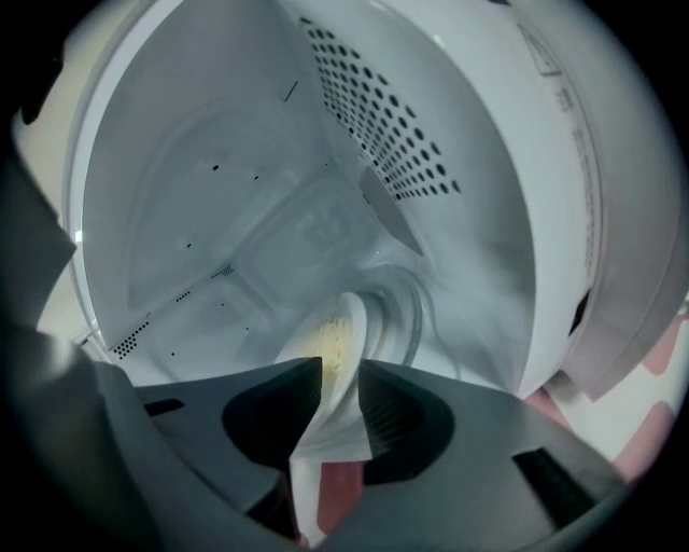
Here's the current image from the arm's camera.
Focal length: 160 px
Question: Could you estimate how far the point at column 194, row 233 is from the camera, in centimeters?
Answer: It's 14.0 cm away.

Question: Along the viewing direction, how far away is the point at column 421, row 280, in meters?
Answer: Around 0.153 m.

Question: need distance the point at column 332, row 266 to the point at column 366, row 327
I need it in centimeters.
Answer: Roughly 17.3 cm.

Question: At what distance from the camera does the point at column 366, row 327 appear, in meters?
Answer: About 0.134 m from the camera.

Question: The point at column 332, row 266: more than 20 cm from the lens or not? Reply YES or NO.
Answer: YES

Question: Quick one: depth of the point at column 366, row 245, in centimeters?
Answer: About 27.1 cm from the camera.

